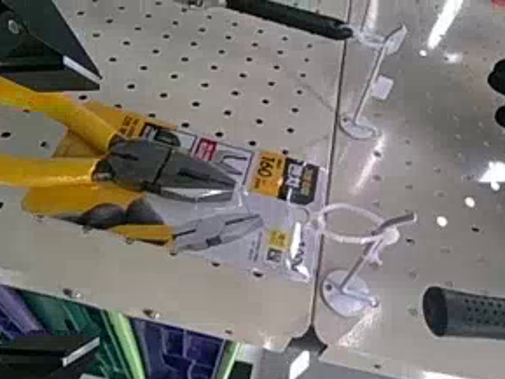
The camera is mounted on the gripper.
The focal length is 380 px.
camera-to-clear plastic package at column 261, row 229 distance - 18.2 cm
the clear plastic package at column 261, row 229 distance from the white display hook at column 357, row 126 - 21.3 cm
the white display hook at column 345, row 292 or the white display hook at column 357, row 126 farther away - the white display hook at column 357, row 126
